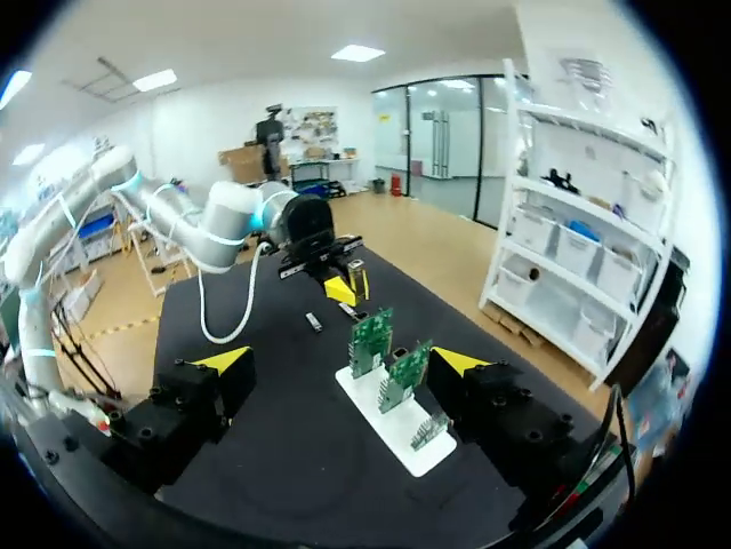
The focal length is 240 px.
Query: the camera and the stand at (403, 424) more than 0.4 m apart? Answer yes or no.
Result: no
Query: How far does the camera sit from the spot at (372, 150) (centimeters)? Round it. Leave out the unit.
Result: 495
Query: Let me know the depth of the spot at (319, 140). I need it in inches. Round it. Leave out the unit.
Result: 168
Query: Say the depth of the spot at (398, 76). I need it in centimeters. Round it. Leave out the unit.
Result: 345
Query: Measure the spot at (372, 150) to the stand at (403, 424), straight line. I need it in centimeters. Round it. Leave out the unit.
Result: 546
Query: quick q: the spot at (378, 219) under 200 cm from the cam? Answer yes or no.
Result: no
